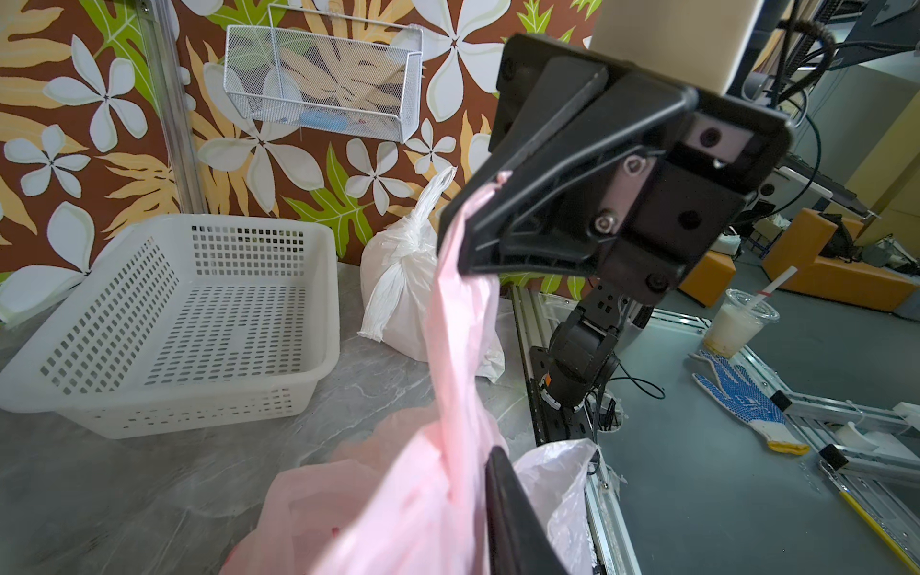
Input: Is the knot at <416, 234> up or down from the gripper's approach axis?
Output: Down.
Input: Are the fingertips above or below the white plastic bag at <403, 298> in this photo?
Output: Below.
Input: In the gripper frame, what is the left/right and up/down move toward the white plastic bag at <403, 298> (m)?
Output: 0.080 m to the left / 0.143 m down.
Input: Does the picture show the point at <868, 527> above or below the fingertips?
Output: Below.
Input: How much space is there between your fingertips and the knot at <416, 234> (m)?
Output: 0.447 m.
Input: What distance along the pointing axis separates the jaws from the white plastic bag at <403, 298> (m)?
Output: 0.351 m.
